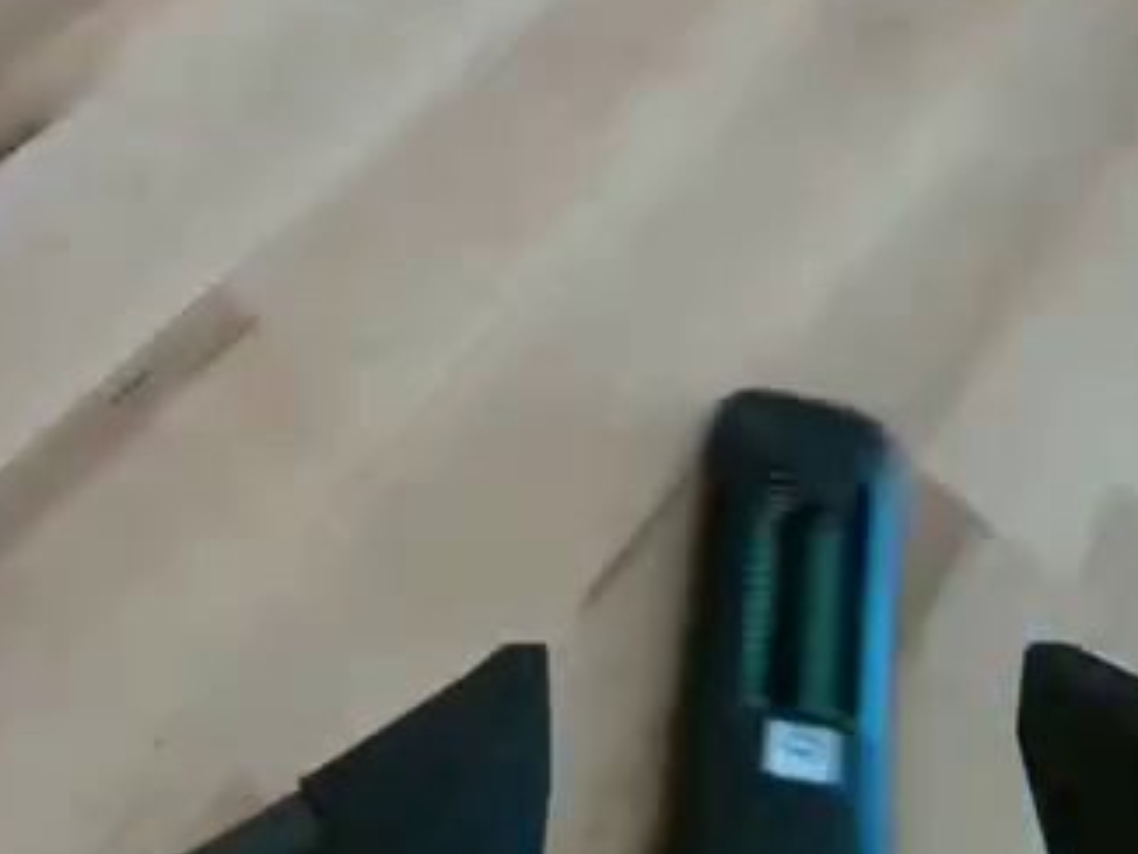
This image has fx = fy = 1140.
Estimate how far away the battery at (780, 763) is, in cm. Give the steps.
Physical size ≈ 3.9 cm
Edges: (678, 755), (891, 773)
Apparent size = √((891 − 678)² + (773 − 755)²) = 214 px
Distance from the camera = focal length × physical size / apparent size = 1140 × 3.9 / 214 = 20.8 cm
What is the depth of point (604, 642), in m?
0.22
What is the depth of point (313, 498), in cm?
20.9
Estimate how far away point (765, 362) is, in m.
0.25
